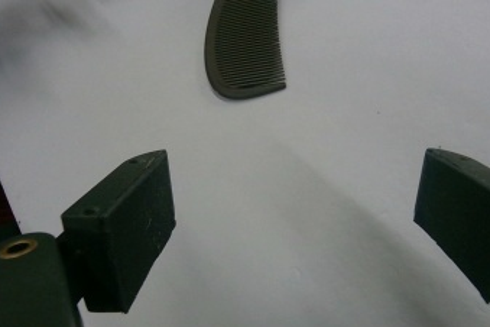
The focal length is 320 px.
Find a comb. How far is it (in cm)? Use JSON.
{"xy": [245, 68], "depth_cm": 19.5}
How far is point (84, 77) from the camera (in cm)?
24.6
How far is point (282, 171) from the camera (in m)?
0.159
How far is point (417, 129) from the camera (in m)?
0.150
